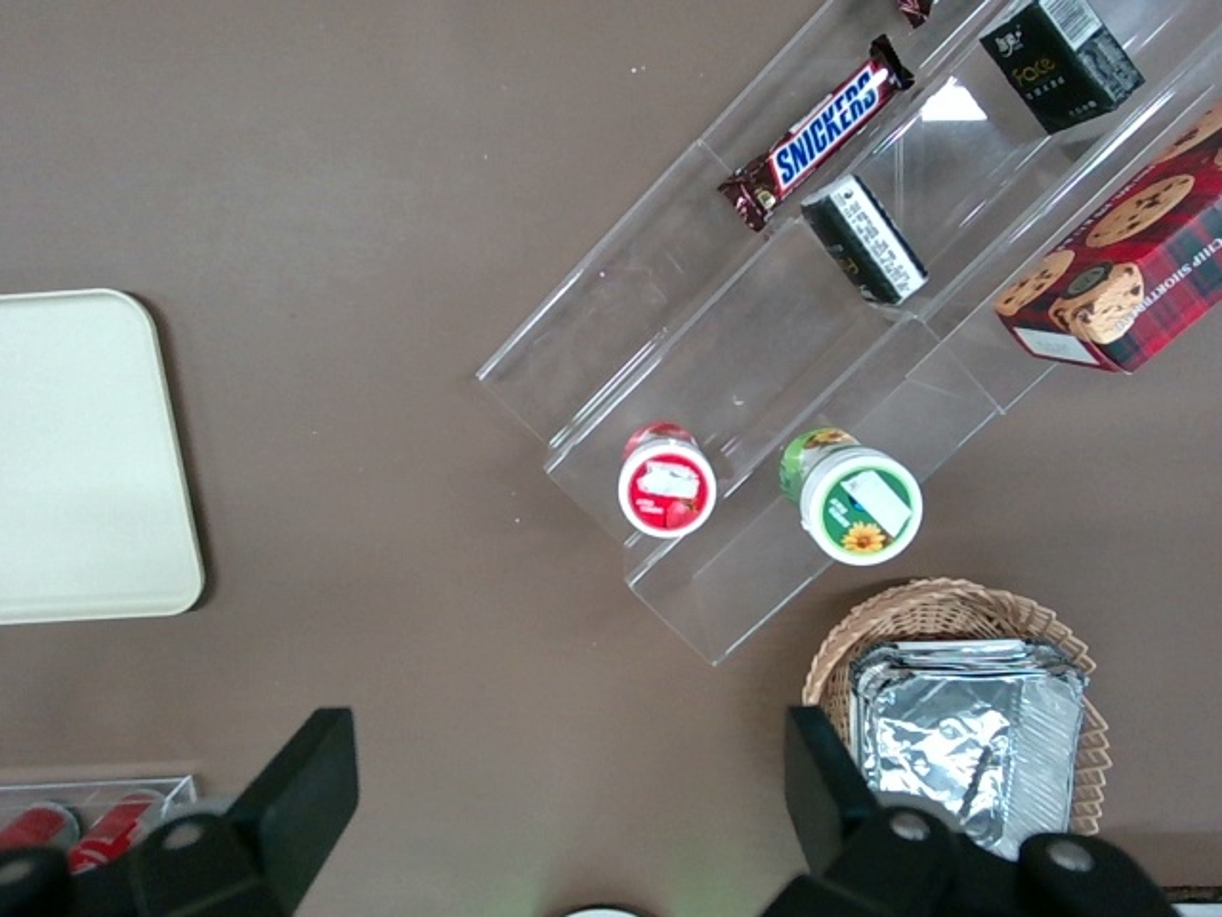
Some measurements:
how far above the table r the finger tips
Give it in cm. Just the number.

43.0

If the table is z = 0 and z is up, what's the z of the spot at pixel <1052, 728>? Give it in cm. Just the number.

7.9

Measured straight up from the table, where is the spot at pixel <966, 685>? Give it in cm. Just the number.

6.1

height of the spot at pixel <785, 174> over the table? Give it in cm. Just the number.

4.5

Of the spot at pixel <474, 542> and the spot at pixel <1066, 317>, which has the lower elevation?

spot at pixel <474, 542>

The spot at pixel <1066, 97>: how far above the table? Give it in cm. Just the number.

12.6

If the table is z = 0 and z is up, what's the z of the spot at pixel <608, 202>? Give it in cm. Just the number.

0.0

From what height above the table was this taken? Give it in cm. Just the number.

56.9

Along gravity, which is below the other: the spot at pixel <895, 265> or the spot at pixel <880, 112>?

spot at pixel <880, 112>

